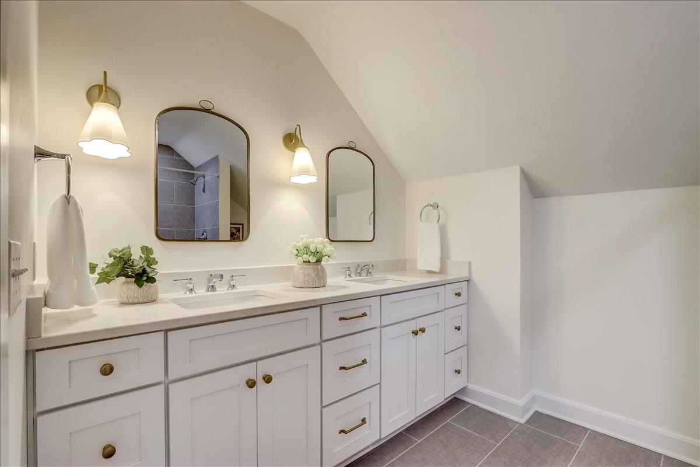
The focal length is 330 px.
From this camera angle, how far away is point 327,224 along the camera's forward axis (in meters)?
2.31

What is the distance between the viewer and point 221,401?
121 centimetres

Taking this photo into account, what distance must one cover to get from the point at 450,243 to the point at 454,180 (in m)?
0.48

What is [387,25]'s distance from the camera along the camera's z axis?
1887 millimetres

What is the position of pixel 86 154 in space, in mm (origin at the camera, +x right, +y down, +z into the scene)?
(-1140, -339, 1430)

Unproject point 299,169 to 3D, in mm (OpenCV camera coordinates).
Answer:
(-309, -391, 2027)

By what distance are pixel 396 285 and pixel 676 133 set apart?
1.60 m

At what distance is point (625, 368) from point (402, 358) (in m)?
1.37

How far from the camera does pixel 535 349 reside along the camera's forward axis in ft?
7.70

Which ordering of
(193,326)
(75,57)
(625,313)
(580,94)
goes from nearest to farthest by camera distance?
(193,326) → (75,57) → (580,94) → (625,313)

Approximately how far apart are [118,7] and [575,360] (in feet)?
10.6

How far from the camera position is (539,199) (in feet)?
7.70

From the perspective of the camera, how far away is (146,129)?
158cm

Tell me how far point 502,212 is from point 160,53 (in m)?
2.19

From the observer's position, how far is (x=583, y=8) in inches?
56.6

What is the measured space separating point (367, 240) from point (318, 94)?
3.64ft

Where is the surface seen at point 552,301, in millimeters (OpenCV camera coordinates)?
(1395, 469, 2285)

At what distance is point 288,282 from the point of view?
205 cm

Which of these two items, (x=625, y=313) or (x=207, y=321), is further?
(x=625, y=313)

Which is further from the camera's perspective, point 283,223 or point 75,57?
point 283,223

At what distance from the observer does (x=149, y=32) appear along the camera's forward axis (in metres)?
1.60

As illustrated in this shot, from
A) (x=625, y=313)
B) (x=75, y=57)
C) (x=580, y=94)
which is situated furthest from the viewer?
(x=625, y=313)

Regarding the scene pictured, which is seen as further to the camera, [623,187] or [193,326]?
[623,187]
